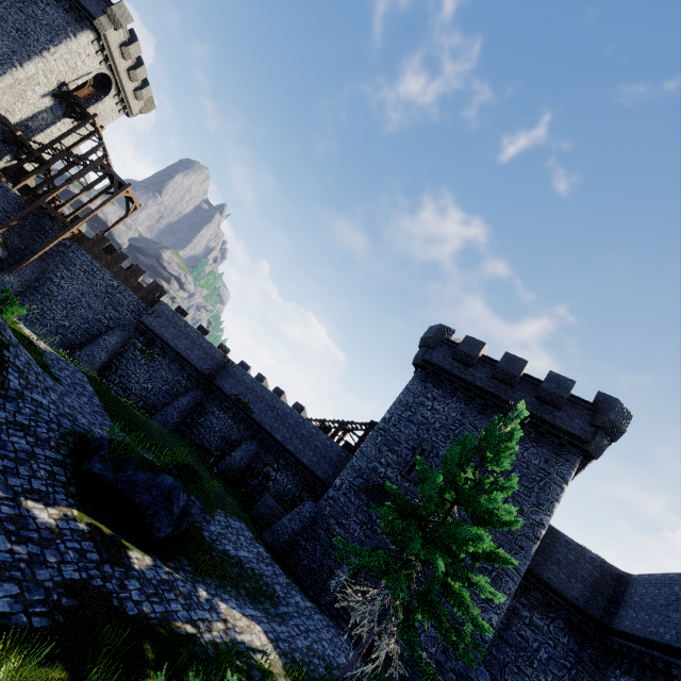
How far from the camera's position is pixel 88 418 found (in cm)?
1389

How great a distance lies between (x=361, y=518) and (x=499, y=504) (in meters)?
10.6

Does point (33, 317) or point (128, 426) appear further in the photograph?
point (33, 317)

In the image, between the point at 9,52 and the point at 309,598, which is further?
the point at 9,52

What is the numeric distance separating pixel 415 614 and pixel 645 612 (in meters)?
10.5

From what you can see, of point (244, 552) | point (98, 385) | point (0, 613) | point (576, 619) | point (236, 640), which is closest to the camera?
point (0, 613)

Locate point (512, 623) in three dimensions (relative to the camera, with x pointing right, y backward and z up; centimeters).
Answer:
(847, -1678, -1392)

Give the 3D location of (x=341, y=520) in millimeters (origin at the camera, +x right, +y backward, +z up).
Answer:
(29, -18812, -9965)

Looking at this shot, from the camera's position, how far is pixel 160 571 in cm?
920

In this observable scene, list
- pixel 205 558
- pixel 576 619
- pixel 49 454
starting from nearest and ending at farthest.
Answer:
pixel 49 454, pixel 205 558, pixel 576 619

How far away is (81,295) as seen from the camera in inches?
1159

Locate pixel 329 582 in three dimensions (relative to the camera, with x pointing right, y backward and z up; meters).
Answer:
(-0.56, -17.17, -12.21)

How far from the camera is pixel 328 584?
17.1 meters

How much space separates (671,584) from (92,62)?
5160cm

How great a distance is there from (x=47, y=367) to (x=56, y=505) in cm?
1072

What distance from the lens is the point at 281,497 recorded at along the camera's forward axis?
23719 millimetres

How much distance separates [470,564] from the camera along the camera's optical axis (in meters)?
16.2

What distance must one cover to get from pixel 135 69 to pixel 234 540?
42.9 metres

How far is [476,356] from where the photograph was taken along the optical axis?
20953mm

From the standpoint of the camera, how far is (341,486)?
19.8m

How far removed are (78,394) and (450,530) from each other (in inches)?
667

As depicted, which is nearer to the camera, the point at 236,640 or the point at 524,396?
the point at 236,640

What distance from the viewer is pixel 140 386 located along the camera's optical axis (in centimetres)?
3014
